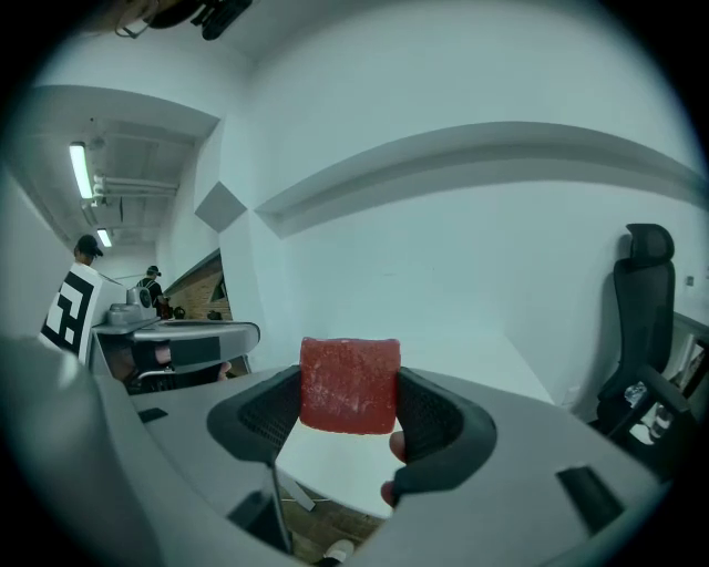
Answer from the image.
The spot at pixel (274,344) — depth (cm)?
80.0 centimeters
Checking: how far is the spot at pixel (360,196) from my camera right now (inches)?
25.7 inches
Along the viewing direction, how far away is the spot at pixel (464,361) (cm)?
43.2 centimeters
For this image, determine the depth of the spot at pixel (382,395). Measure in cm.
8.5 centimeters
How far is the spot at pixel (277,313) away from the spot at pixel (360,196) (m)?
0.704 meters
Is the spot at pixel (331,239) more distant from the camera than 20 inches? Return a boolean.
true
